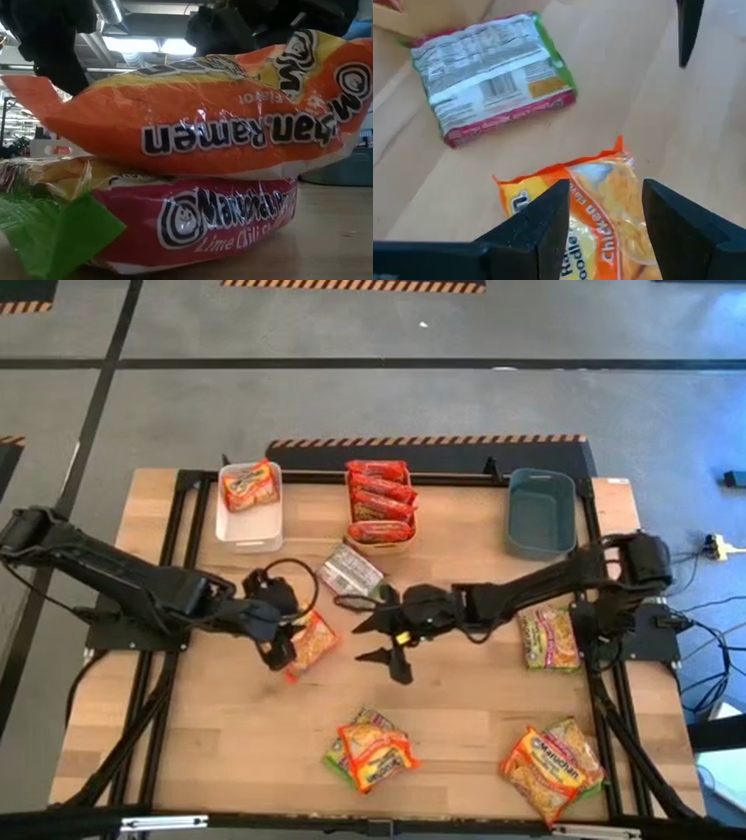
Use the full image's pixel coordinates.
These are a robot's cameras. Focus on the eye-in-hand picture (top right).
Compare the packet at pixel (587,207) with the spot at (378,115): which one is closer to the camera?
Going with the packet at pixel (587,207).

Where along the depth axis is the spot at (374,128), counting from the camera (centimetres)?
26.1 cm.

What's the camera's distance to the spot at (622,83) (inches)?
Depth: 11.0 in.

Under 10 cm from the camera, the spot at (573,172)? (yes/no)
No

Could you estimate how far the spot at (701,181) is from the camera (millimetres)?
Depth: 239 mm.

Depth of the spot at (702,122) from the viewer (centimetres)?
26.1 cm from the camera.

